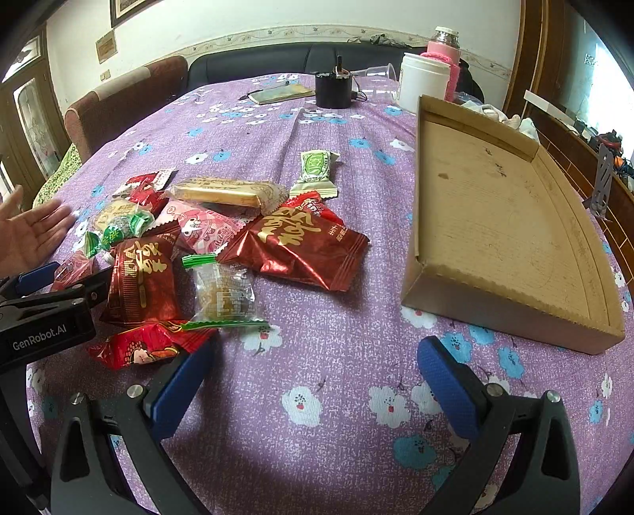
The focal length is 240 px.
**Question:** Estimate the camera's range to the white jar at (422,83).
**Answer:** approx. 10.9 inches

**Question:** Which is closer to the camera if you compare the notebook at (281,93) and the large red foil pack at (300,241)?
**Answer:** the large red foil pack

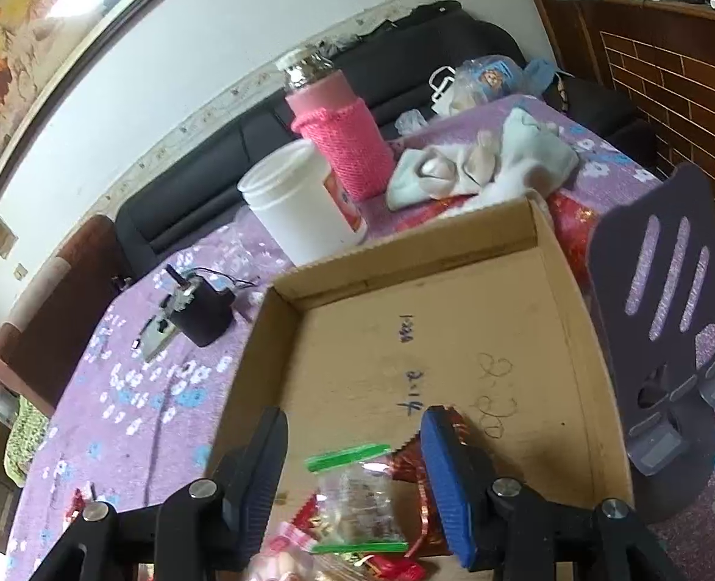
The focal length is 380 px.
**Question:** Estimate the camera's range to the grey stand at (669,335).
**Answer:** approx. 3.3 inches

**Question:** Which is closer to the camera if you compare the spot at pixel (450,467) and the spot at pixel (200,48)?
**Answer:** the spot at pixel (450,467)

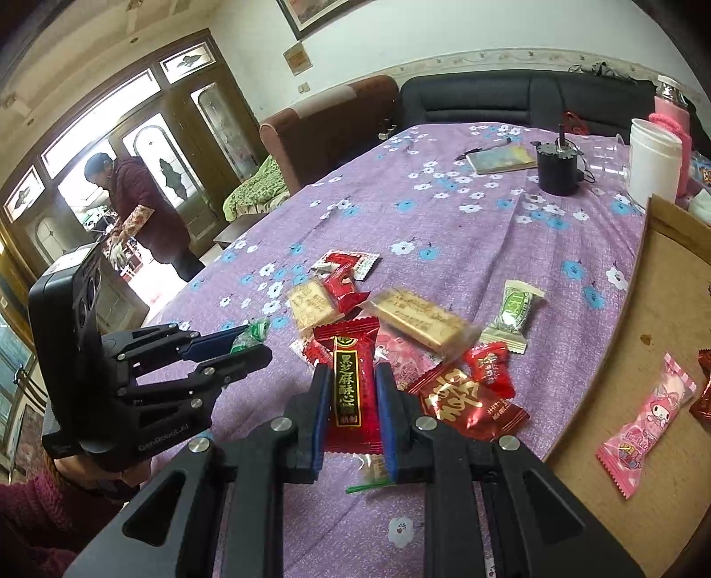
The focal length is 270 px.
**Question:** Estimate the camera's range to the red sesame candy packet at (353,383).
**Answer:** approx. 4.5 inches

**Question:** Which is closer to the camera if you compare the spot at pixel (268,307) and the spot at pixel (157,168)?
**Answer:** the spot at pixel (268,307)

